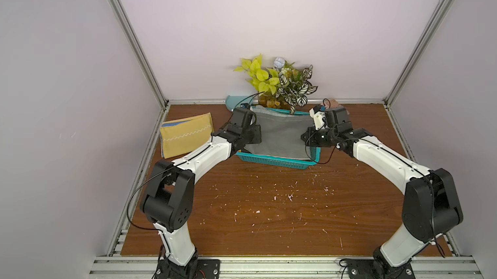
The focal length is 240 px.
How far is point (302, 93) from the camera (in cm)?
96.4
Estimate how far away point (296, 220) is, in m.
0.86
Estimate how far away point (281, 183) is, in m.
0.94
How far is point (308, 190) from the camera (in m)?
0.92
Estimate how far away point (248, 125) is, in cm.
76.2
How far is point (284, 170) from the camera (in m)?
0.98
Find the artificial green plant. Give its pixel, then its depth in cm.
(283, 85), 94.2 cm
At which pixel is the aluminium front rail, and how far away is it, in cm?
(326, 271), 76.4 cm
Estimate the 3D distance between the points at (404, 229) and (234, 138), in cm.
47.1
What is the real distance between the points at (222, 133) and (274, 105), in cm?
43.7
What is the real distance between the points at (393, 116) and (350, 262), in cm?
78.8
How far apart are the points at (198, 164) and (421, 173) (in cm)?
47.5
